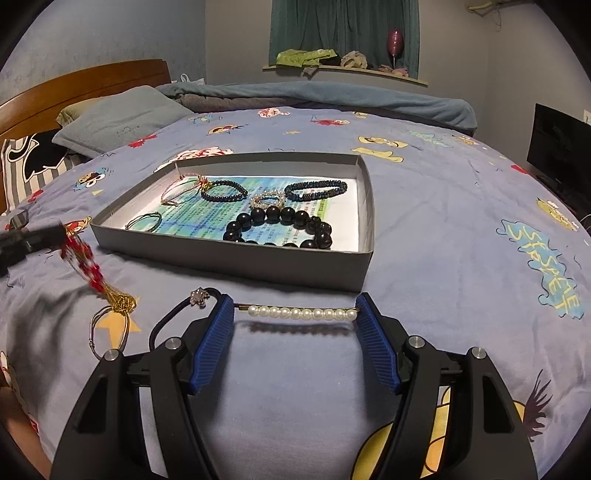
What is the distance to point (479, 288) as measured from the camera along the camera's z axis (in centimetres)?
13.2

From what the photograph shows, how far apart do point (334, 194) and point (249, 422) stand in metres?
0.23

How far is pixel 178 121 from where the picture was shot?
2.913 feet

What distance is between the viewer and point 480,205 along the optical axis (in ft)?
0.77

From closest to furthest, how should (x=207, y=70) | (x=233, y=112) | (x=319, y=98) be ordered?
1. (x=233, y=112)
2. (x=319, y=98)
3. (x=207, y=70)

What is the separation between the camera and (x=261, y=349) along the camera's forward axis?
0.12m

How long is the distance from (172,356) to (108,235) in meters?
0.19

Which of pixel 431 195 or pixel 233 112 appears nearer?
pixel 431 195

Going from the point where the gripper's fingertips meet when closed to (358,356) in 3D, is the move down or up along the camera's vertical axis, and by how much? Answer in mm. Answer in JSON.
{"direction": "down", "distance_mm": 25}

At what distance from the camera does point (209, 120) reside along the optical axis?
80.0 centimetres

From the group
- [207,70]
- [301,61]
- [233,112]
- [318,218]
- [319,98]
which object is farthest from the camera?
[207,70]

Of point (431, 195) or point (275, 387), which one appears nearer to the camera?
point (275, 387)

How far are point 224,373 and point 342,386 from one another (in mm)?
63

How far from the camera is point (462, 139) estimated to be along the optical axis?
25.55 inches

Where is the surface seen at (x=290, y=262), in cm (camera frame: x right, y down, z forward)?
(-0.1, 1.2, 13.9)

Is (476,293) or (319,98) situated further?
(319,98)

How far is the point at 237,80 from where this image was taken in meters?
1.88

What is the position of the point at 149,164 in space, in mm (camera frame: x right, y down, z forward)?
(-329, -180, 425)

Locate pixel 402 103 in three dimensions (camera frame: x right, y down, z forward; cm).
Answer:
(53.8, -67.8, 86.6)

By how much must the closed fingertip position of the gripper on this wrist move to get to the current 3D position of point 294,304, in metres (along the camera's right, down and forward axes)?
(0.000, 0.002, 0.010)

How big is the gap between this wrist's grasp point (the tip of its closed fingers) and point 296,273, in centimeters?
2.2

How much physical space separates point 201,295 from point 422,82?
2.46 meters

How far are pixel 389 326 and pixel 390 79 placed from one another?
2.38 meters

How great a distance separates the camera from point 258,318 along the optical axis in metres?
0.13

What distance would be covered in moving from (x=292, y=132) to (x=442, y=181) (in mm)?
402

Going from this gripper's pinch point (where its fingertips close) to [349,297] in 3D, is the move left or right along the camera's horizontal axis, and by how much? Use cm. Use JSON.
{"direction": "right", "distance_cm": 3.6}

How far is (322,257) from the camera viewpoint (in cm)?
13.1
